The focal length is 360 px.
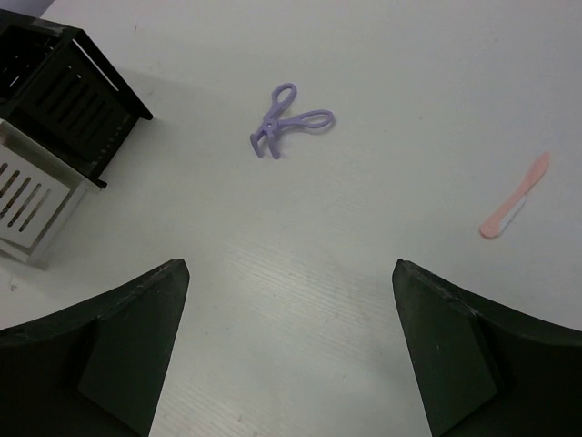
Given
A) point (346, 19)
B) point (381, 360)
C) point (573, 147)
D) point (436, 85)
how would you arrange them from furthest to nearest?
point (346, 19)
point (436, 85)
point (573, 147)
point (381, 360)

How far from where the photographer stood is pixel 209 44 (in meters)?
0.470

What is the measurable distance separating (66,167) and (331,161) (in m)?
0.273

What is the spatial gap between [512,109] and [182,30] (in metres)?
0.422

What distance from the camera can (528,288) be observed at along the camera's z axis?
0.290 meters

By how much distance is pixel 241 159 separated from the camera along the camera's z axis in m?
0.390

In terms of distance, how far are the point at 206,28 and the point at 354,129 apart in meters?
0.265

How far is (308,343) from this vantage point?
12.01 inches

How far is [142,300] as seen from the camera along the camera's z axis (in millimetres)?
105

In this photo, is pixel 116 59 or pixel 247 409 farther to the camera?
pixel 116 59

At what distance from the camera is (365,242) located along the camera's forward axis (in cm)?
33.0

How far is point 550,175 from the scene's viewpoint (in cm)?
32.1

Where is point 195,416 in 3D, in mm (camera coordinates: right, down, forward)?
(-77, 168, 299)

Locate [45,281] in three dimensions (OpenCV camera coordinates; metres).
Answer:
(-0.258, 0.069, 0.378)

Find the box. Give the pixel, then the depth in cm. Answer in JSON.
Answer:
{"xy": [68, 123], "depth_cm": 35.3}

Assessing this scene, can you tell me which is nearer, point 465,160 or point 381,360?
point 381,360

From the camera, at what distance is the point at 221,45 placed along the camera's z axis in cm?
46.4

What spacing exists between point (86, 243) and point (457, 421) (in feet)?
1.299
